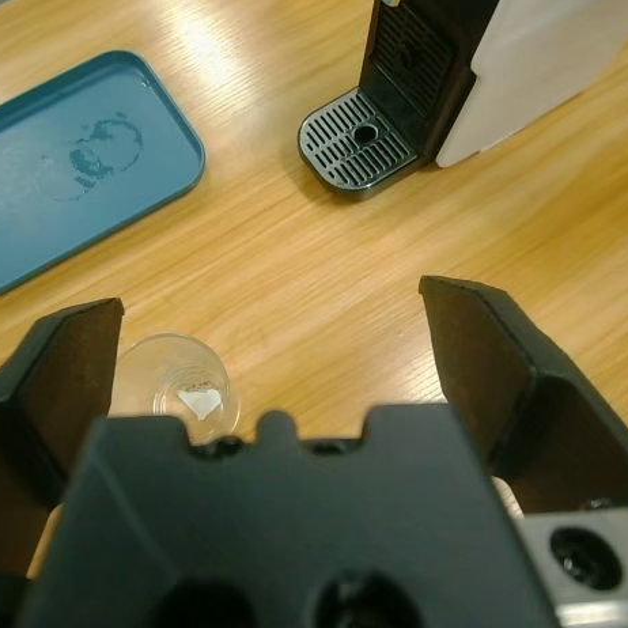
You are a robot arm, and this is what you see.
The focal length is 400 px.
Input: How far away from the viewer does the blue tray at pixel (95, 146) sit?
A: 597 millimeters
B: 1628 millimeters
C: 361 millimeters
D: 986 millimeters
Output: C
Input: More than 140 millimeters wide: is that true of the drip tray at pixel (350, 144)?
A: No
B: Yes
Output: A
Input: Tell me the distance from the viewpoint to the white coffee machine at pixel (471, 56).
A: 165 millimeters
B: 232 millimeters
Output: B
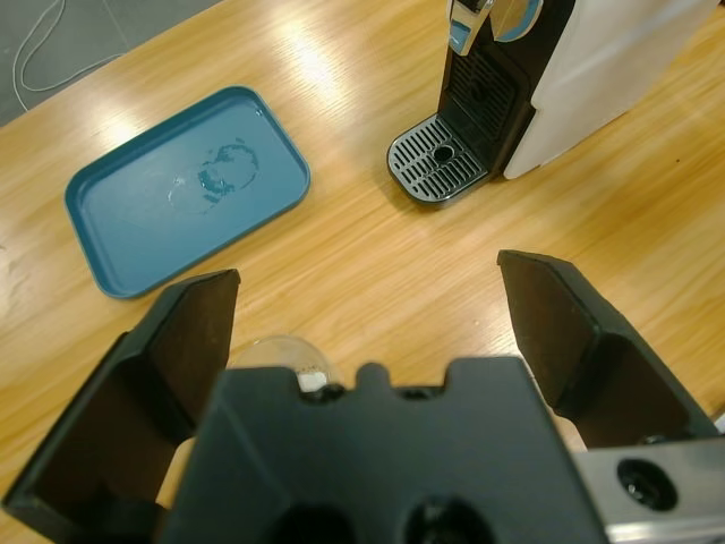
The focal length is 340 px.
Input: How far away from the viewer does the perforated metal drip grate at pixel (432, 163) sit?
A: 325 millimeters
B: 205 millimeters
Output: A
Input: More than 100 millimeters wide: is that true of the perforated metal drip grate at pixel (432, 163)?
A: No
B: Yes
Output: A
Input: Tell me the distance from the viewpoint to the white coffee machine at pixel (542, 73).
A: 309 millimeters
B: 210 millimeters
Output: B
